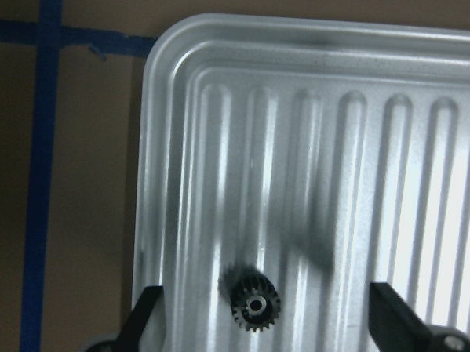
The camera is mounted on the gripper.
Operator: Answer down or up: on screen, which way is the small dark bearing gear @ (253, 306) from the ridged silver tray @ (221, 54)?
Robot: Down.
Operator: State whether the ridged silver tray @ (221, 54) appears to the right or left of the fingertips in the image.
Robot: Left.
